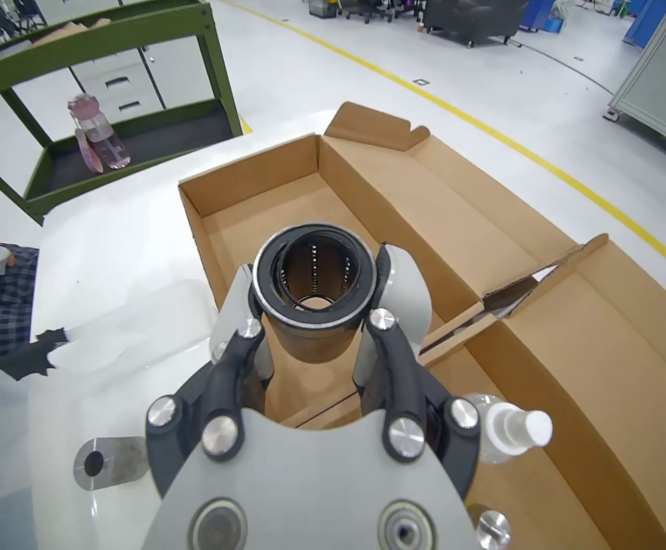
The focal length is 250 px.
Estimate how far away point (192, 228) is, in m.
0.283
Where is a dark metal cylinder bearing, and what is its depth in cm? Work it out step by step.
Position in the image: (312, 338)
Edges: (268, 315), (374, 259)
Size in pixels = √((374 − 268)² + (315 − 259)²) = 120 px
Actual size ≈ 5.1 cm
Depth = focal length × actual size ÷ size in pixels = 250 × 5.1 ÷ 120 = 10.6 cm
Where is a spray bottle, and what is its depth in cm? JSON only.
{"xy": [507, 427], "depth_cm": 11.7}
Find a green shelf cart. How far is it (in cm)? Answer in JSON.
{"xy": [104, 45], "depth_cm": 46.6}
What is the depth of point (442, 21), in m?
2.530
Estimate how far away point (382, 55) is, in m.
2.360
